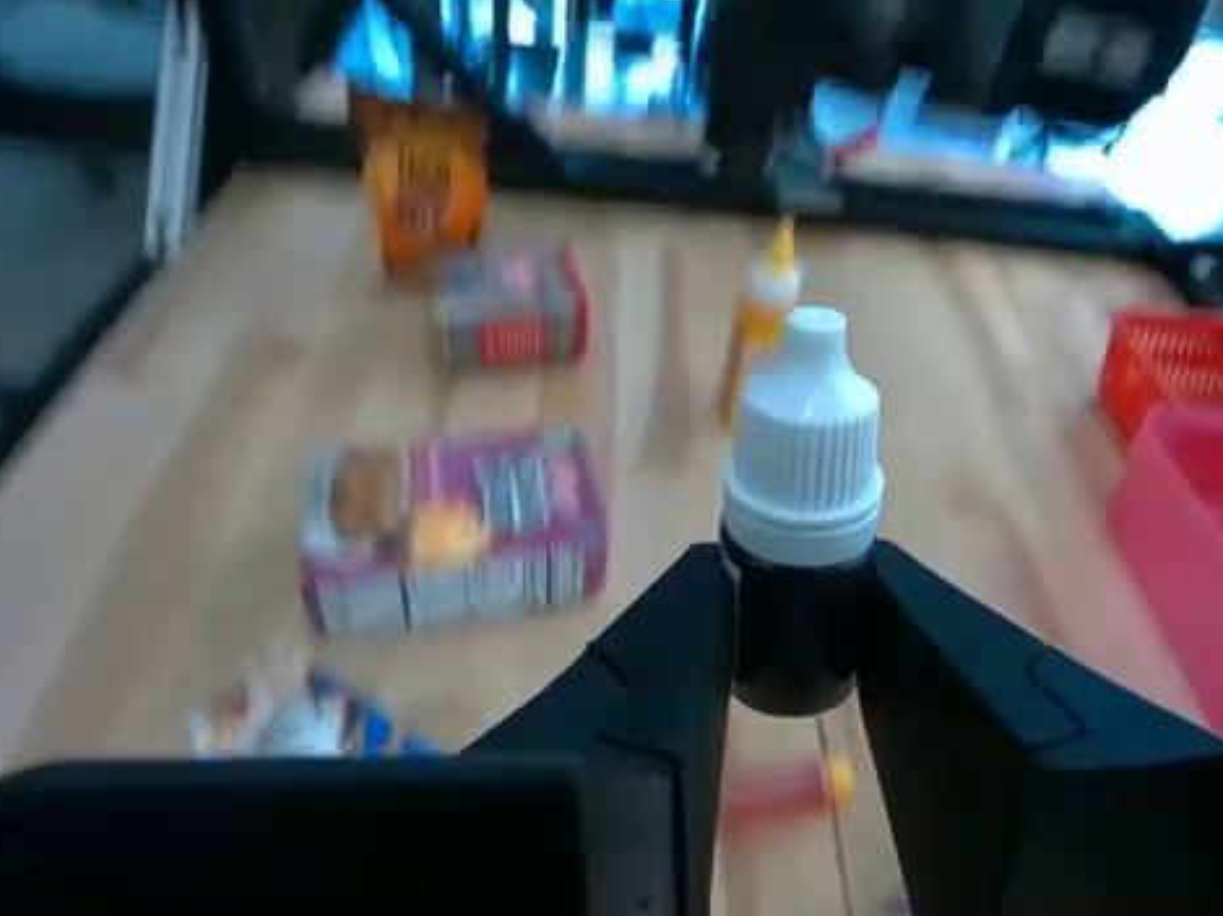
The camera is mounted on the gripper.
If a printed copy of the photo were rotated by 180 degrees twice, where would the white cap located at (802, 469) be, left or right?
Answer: right
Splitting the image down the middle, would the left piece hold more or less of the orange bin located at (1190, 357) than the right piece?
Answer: less
